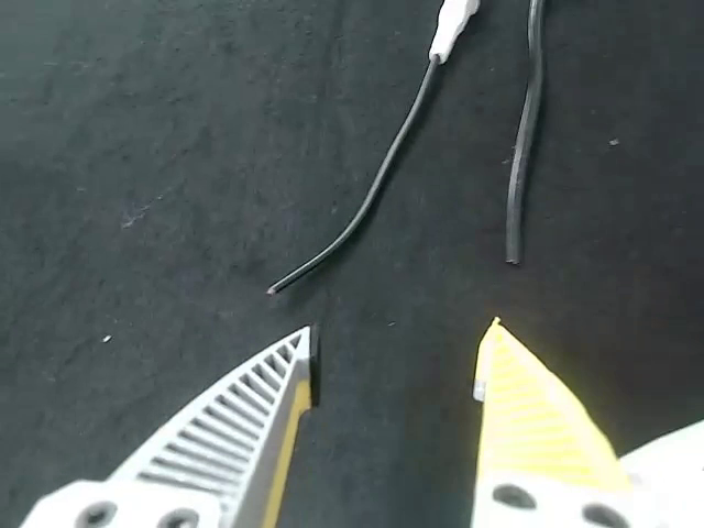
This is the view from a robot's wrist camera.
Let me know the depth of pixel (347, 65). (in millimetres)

Approx. 233 millimetres

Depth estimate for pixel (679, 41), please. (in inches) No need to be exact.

Approx. 8 inches

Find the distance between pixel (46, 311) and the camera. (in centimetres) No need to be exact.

Approx. 21 centimetres

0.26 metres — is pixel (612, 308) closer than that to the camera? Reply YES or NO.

YES

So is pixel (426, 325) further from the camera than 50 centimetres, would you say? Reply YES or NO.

NO

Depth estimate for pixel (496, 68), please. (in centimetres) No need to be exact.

Approx. 22 centimetres

